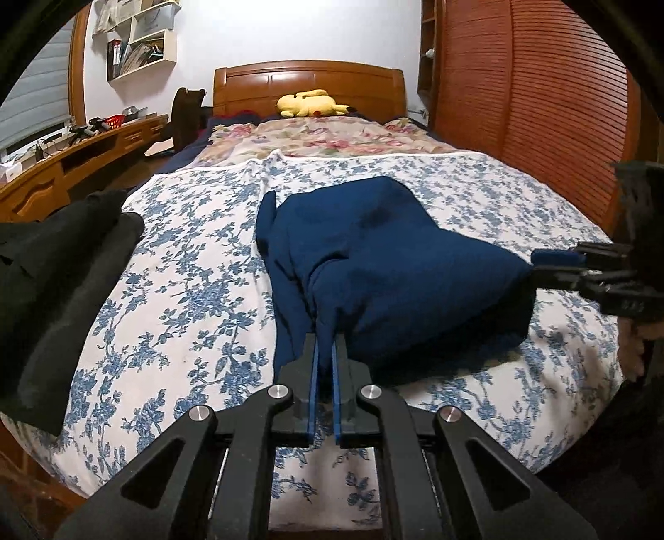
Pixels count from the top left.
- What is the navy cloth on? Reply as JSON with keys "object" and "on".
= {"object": "navy cloth", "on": "bed"}
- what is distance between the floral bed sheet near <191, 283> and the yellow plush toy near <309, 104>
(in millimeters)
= 1482
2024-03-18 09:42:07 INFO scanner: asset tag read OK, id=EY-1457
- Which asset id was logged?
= EY-1457
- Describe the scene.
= A gripper reaches towards a bunched-up piece of dark blue fabric in a bedroom. Wooden furniture stands around the room, and dark cloth lies at the left. Another black gripper device is visible at the right, with part of a hand near it.
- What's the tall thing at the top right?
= A reddish-brown wooden wardrobe with slatted doors
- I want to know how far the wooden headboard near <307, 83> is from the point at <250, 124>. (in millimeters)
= 542
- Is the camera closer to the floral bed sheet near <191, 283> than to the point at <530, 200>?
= Yes.
